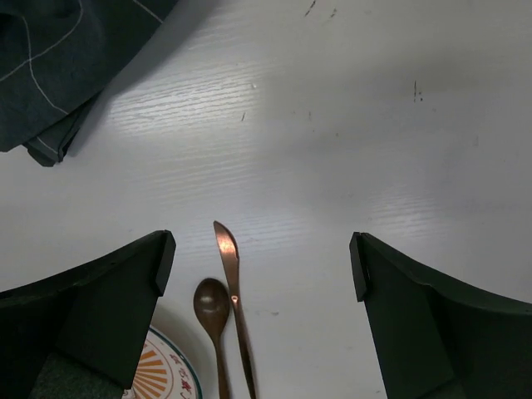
The along-axis distance from the fingertips to the cloth seen at (63,47) works out to 0.116 meters.
Aligning the TCP with the patterned plate seen at (165,376) requires a shift to the left.
The off-center distance of the cloth seen at (63,47) from the gripper centerline is 0.124 meters to the left.
Compared with the jaws, the brown spoon seen at (211,297) is off to the left.
In the gripper's forward direction, the gap from the tips to the brown spoon seen at (211,297) measures 0.035 meters.
Counting only the direction the gripper points, the knife seen at (228,247) is ahead of the jaw tips by 0.061 meters.
The camera is separated from the patterned plate seen at (165,376) by 0.335 meters.
